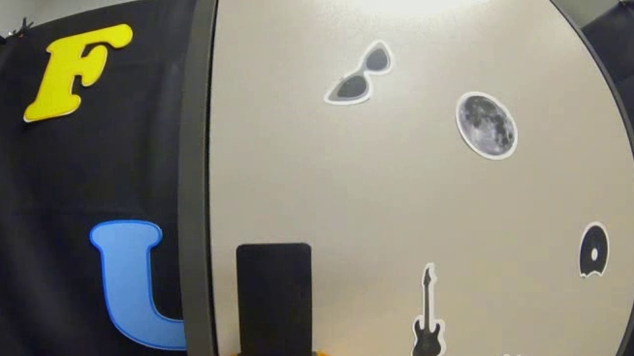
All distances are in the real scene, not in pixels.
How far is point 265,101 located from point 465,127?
112 millimetres

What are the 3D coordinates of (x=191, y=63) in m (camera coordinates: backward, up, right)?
(-0.165, 0.081, -0.072)

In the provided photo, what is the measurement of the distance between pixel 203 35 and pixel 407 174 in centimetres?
15.5

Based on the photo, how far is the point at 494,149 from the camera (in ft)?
0.523

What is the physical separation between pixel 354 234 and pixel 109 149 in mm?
611

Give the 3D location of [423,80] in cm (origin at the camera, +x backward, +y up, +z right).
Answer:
(-16.8, 6.5, 6.3)

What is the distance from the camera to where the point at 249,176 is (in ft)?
0.482

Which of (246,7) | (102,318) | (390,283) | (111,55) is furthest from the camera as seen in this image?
(111,55)

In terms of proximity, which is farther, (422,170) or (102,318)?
(102,318)

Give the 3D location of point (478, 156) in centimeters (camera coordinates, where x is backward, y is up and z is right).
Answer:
(-15.7, 1.6, 9.0)

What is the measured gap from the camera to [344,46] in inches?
6.76

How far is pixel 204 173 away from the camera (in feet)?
0.478

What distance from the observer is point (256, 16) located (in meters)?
0.176

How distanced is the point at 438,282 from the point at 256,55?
0.171 meters

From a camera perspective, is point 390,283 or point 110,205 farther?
point 110,205

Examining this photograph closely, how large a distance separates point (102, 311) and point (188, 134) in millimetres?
579

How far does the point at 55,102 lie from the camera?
53.8 centimetres

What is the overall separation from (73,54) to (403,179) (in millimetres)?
880

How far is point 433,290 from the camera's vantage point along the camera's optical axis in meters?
0.139

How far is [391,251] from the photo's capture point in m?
0.142

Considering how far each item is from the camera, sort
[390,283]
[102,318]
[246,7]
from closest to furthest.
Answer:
[390,283] < [246,7] < [102,318]

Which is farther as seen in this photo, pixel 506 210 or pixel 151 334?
pixel 151 334

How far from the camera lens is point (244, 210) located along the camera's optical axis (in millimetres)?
143
